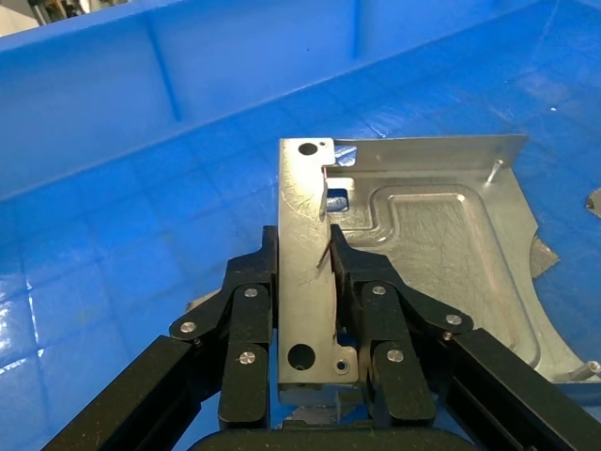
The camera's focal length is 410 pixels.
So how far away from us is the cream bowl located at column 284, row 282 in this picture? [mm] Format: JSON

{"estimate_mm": null}

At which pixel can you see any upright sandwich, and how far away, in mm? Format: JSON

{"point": null, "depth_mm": null}

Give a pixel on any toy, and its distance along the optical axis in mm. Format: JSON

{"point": null, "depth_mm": null}

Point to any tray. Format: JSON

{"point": [64, 141]}

